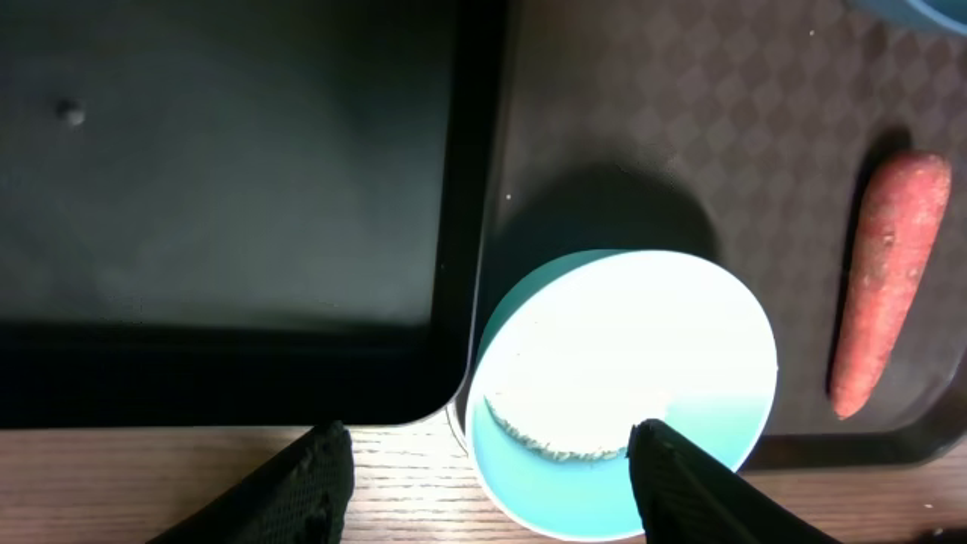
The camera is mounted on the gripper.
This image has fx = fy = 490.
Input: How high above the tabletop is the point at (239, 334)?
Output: approx. 0.0 centimetres
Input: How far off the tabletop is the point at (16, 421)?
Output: approx. 3.4 centimetres
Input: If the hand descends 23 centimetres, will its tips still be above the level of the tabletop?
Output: no
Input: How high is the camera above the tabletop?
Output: approx. 17.9 centimetres
